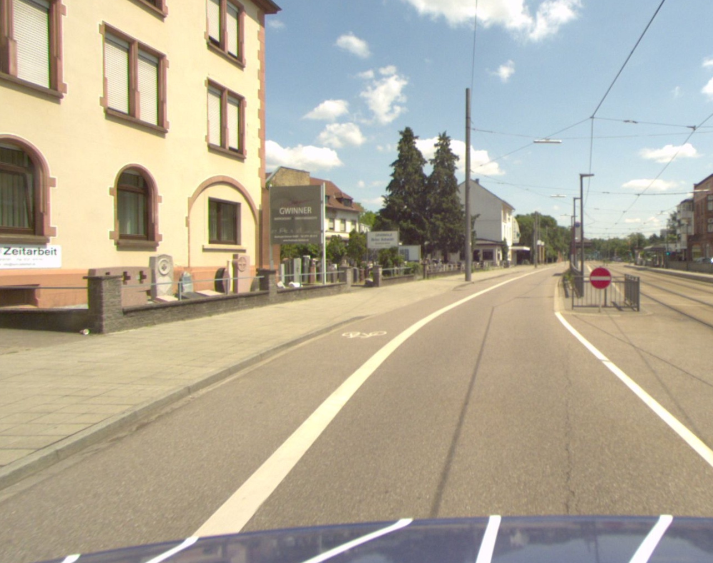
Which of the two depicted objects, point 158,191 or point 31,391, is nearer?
point 31,391

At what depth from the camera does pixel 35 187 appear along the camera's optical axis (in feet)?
43.5

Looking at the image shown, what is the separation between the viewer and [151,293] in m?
14.2

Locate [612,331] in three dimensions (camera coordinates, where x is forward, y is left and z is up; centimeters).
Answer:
(983, -548, -110)

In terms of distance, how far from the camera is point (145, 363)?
8944mm

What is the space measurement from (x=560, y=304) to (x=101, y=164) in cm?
1315

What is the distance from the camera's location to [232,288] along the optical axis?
1612 cm

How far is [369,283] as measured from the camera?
82.0 ft

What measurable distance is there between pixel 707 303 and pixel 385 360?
43.0 ft

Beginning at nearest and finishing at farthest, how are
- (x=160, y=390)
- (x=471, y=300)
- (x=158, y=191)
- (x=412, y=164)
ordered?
(x=160, y=390) < (x=158, y=191) < (x=471, y=300) < (x=412, y=164)

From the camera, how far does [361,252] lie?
30868 millimetres

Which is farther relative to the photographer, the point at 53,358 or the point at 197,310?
the point at 197,310

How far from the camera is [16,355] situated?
9737mm

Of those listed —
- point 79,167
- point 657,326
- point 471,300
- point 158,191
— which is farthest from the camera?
point 471,300

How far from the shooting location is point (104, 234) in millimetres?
14763

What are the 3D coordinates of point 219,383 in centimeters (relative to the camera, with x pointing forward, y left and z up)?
(763, 167, -136)

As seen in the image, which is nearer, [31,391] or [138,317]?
[31,391]

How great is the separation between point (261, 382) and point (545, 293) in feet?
52.8

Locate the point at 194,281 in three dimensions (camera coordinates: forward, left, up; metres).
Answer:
(17.71, 4.62, 0.05)

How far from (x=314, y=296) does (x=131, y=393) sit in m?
11.2

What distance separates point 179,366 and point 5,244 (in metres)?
6.12

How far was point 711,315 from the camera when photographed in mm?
11913

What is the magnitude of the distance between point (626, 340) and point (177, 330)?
30.3 feet
